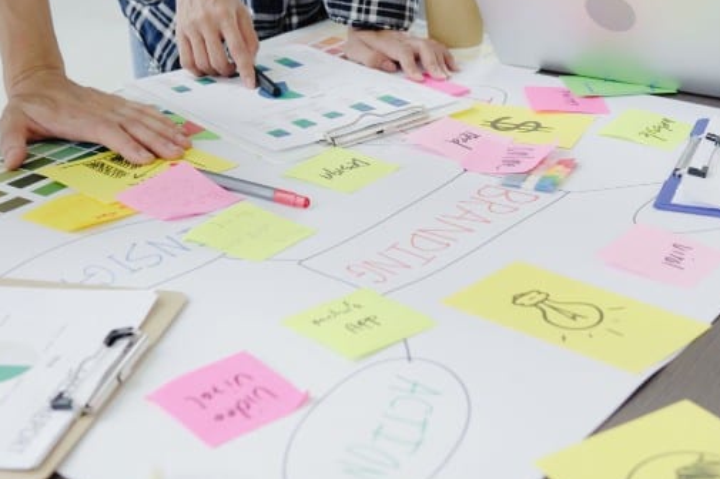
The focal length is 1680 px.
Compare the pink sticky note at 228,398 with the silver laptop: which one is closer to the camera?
the pink sticky note

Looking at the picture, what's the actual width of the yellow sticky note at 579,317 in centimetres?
about 13.8 centimetres

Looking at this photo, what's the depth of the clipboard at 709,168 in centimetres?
about 117.1 centimetres

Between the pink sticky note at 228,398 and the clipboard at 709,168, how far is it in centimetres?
about 41.2 centimetres

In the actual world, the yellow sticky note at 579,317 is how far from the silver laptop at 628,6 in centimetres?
about 39.0 centimetres

